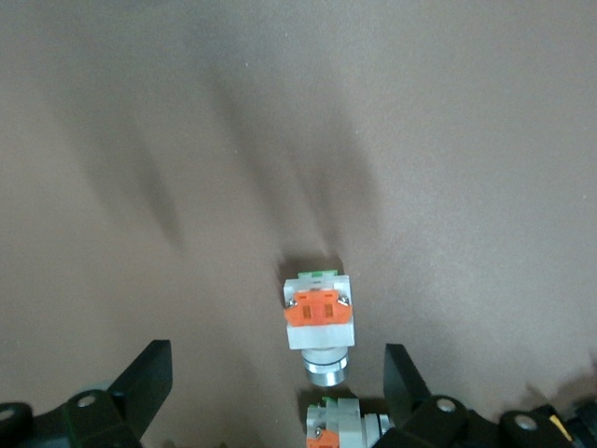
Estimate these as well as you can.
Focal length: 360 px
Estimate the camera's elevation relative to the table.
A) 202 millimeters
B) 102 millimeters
A
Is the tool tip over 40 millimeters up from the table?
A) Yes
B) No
A
